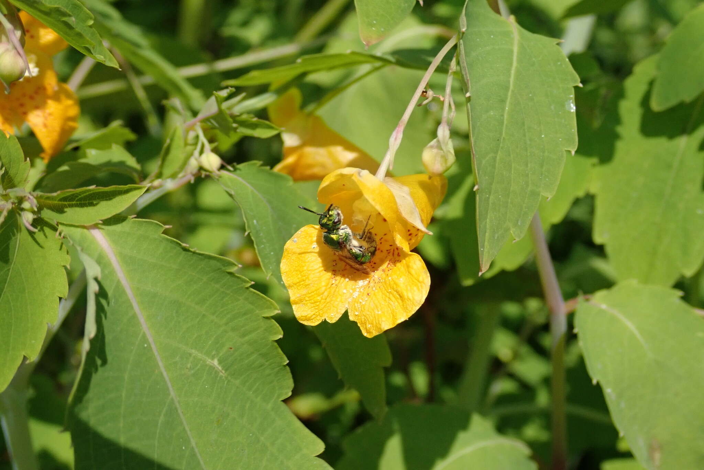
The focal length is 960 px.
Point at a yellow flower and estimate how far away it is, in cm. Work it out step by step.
Position in the image: (388, 264)
Edge pixels: (315, 324), (416, 175)
Span in pixels = sqrt((416 - 315)**2 + (324 - 175)**2) = 180 px
Physical span ~ 2.5 cm
Depth = focal length * physical span / span in pixels = 960 * 2.5 / 180 = 13.3 cm
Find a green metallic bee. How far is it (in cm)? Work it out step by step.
Position in the image: (346, 238)
Edge pixels: (299, 205), (370, 260)
Span in pixels = sqrt((370 - 299)**2 + (260 - 205)**2) = 90 px
Physical span ~ 1.3 cm
Depth = focal length * physical span / span in pixels = 960 * 1.3 / 90 = 13.9 cm
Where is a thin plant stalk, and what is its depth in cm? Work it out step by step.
Position in the image: (409, 110)
Edge pixels: (377, 177), (458, 34)
Span in pixels = sqrt((458 - 377)**2 + (177 - 34)**2) = 164 px
Physical span ~ 2.3 cm
Depth = focal length * physical span / span in pixels = 960 * 2.3 / 164 = 13.5 cm
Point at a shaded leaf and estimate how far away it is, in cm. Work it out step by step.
Position in the image: (308, 67)
Edge pixels: (224, 83), (390, 57)
Span in pixels = sqrt((390 - 224)**2 + (83 - 57)**2) = 168 px
Physical span ~ 2.7 cm
Depth = focal length * physical span / span in pixels = 960 * 2.7 / 168 = 15.4 cm
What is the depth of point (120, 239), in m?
0.135
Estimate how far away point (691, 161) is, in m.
0.167
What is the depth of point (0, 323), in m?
0.126
